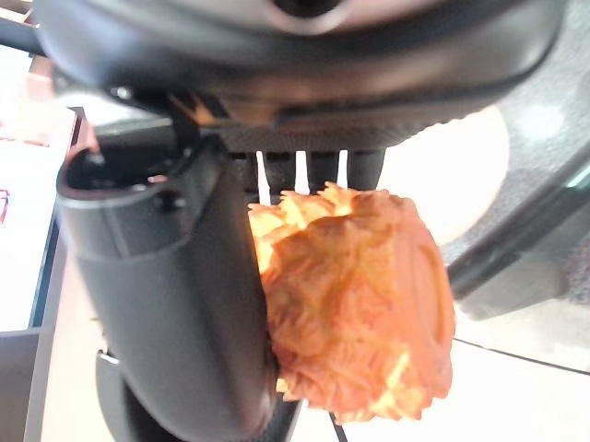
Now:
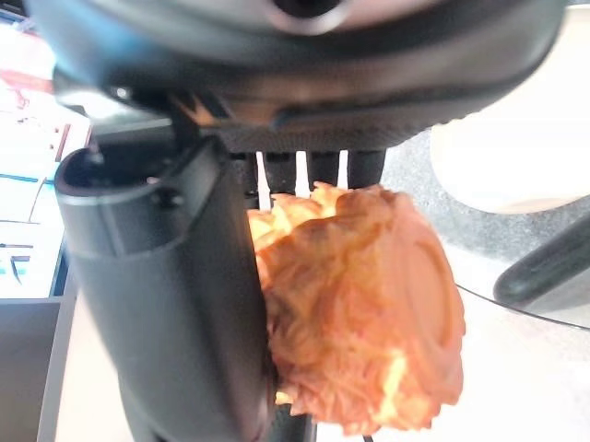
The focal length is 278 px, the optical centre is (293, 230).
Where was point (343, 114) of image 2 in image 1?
on the gripper
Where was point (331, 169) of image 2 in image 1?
on the gripper
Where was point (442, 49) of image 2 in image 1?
on the gripper
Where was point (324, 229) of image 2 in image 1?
moved
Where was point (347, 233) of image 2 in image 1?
moved
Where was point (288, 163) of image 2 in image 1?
on the gripper
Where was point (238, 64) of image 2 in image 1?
on the gripper
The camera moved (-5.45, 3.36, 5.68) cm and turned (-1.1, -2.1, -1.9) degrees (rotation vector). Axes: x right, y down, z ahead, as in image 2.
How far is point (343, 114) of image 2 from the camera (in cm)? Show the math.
Match in image 1: it moves with the camera, so can't triangulate
Estimated depth ≈ 5.8 cm
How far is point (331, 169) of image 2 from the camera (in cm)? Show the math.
Match in image 1: it moves with the camera, so can't triangulate
Estimated depth ≈ 12.4 cm
